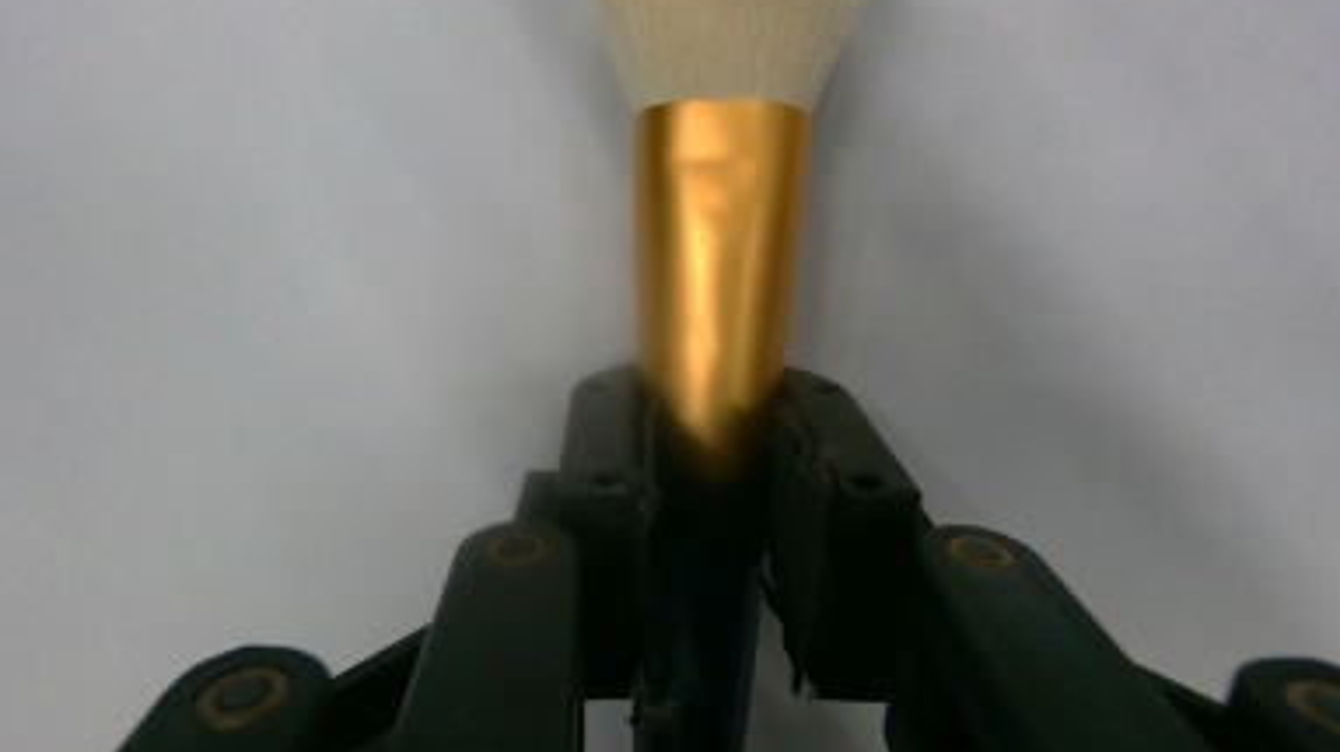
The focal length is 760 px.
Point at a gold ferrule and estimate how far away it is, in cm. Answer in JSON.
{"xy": [718, 148], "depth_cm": 8.1}
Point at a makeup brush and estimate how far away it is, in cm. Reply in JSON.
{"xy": [725, 43], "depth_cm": 7.9}
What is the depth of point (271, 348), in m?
0.111
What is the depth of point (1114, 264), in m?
0.111
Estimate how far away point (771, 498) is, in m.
0.090
